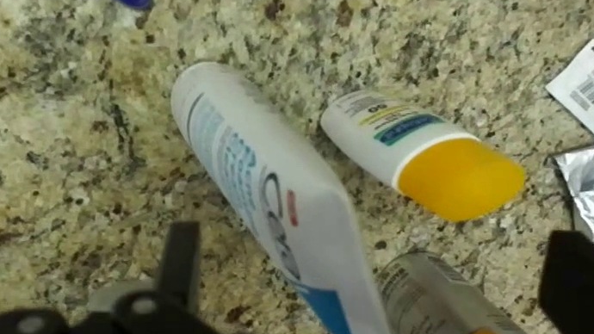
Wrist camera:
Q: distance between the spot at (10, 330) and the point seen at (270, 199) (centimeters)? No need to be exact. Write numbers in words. seven centimetres
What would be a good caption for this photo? Several toiletry-style containers lie on a speckled stone surface, seen from above.
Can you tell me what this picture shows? A large white bottle, a smaller white one with a yellow-orange cap, a grayish container and some shiny packets lie on a mottled stone surface, with dark gripper parts at the lower edges.
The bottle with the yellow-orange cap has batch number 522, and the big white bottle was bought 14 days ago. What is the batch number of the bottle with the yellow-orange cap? Batch number 522
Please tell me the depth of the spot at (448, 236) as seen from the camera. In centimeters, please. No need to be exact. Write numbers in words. thirty-eight centimetres
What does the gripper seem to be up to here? Possibly picking up a bottle
